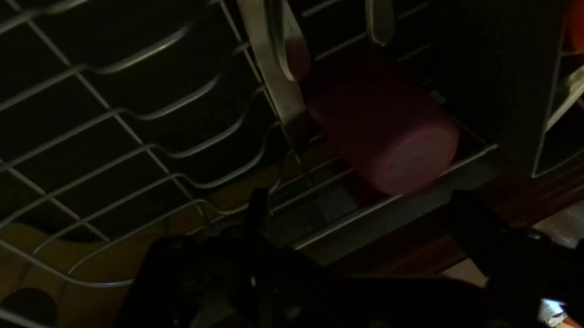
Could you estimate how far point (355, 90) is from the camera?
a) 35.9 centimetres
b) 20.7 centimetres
b
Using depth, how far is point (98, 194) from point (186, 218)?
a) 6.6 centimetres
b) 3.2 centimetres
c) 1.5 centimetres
a
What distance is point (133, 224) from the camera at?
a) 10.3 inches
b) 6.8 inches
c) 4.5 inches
a
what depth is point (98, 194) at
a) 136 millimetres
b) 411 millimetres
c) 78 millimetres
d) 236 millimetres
d
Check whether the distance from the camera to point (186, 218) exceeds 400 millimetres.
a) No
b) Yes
a
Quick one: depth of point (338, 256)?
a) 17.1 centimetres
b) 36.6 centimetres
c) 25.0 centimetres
c
